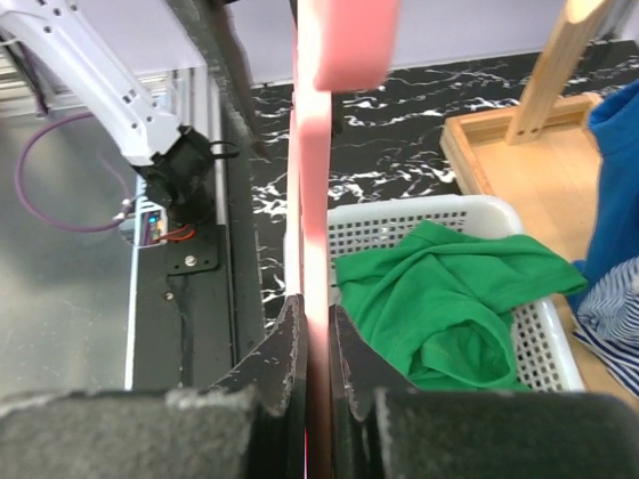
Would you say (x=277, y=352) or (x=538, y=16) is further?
(x=538, y=16)

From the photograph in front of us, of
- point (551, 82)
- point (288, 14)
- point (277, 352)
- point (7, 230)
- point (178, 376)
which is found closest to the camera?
point (277, 352)

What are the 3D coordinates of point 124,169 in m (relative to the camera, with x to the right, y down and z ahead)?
(-0.300, -0.108, 0.695)

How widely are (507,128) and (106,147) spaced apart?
0.623m

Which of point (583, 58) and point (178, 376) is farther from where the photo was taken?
point (583, 58)

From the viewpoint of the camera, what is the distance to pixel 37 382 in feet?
1.743

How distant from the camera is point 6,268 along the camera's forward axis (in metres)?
0.614

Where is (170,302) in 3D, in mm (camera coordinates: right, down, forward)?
(-191, 82, 574)

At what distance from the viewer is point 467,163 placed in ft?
2.032

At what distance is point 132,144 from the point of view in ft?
1.614

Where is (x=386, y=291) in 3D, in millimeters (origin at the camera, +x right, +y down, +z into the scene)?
(71, 55, 471)

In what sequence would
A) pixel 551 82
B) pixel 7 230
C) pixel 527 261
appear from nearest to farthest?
pixel 527 261
pixel 551 82
pixel 7 230

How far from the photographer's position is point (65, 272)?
607mm

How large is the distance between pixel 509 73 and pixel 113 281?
0.711 m

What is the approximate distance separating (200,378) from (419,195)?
0.384 meters

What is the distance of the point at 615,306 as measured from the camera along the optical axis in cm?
33.5

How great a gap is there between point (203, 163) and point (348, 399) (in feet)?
1.661

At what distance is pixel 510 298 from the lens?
0.438 metres

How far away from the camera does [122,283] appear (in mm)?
595

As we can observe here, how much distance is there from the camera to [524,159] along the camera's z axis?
66.2 cm

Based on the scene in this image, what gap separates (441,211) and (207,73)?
0.508 metres

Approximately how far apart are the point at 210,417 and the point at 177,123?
1.710 ft
